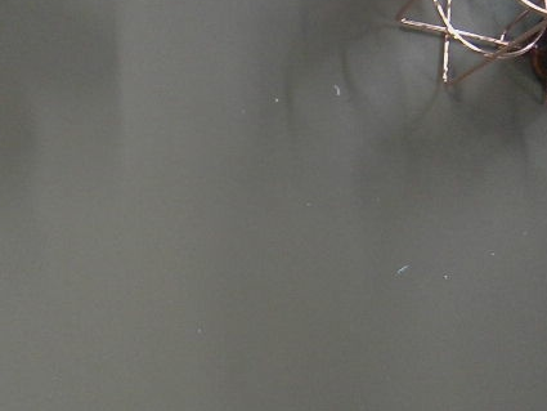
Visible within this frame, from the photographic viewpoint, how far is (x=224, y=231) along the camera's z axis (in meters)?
0.40

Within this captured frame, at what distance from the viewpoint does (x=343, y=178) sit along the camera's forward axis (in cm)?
43.1

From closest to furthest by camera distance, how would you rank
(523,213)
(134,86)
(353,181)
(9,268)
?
(9,268)
(134,86)
(353,181)
(523,213)

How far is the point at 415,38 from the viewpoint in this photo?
463 mm

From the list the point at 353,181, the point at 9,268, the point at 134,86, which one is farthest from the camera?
the point at 353,181

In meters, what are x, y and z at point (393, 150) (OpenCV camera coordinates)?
(0.086, -0.040, 0.444)

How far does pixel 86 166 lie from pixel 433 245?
0.25 m

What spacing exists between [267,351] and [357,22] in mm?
246

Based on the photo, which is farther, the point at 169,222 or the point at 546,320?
the point at 546,320

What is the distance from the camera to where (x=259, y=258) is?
40.6 cm

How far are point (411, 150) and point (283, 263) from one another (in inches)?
5.05

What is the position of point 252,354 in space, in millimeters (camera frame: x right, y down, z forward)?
(-14, 99, 395)

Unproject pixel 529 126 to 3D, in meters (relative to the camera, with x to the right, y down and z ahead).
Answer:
(0.195, -0.060, 0.477)

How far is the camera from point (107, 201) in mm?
385

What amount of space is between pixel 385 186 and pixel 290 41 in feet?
0.41

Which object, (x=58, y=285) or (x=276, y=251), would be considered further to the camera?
(x=276, y=251)

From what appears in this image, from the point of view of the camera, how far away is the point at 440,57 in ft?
1.53

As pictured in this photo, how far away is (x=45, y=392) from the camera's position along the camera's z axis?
1.172ft

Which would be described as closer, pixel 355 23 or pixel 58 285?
pixel 58 285

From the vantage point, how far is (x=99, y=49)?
0.40 m

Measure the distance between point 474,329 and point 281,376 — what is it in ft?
0.48

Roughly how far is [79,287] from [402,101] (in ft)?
0.87

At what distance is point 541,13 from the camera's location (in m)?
0.35
